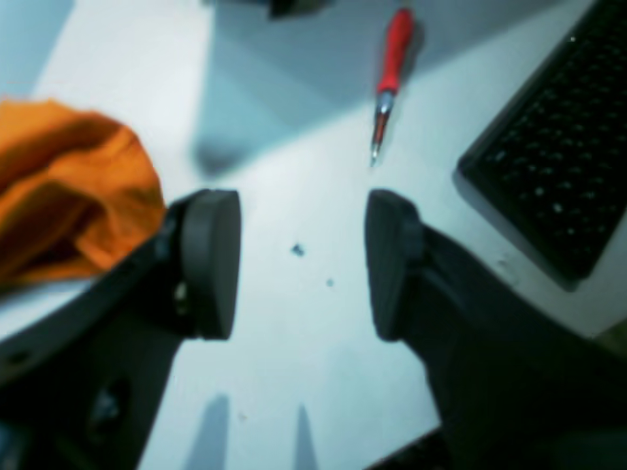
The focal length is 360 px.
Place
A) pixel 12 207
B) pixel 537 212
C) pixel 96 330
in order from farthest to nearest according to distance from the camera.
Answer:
pixel 537 212
pixel 12 207
pixel 96 330

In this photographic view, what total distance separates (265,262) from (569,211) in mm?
222

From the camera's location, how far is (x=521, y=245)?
11.43 inches

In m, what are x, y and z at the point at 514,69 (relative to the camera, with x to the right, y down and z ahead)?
(0.183, -0.150, 0.331)

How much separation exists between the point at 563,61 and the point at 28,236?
1.285 ft

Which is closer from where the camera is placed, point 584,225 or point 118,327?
point 118,327

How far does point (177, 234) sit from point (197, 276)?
0.011 meters

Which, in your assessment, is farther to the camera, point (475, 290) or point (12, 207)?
point (12, 207)

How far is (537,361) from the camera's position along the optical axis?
0.174ft

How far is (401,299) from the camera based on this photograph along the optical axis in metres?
0.083

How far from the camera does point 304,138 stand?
0.259 m

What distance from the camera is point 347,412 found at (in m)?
0.227

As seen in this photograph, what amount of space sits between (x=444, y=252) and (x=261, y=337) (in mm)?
166

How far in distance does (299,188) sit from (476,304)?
19.4 centimetres

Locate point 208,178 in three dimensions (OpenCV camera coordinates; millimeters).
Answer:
(-70, -37, 233)

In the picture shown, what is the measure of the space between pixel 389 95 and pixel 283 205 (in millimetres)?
122

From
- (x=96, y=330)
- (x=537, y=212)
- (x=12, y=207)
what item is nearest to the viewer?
(x=96, y=330)

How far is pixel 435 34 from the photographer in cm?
31.4

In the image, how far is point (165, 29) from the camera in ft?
0.800

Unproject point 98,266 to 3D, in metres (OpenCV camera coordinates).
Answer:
(-0.121, 0.018, 0.196)

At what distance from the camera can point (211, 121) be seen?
0.794 ft

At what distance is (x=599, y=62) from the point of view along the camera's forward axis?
30.3 centimetres

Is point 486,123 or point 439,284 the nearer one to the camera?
point 439,284
